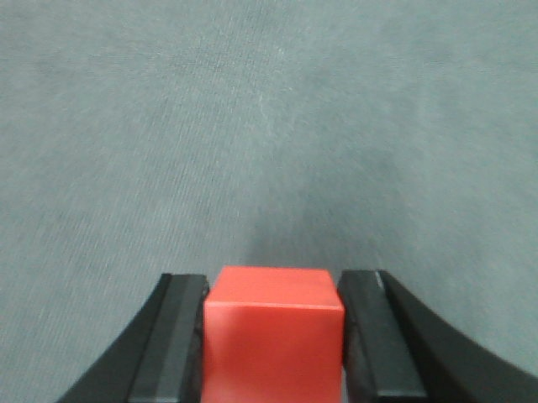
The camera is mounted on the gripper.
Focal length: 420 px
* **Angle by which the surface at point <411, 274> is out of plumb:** 90 deg
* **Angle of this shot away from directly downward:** 18 deg
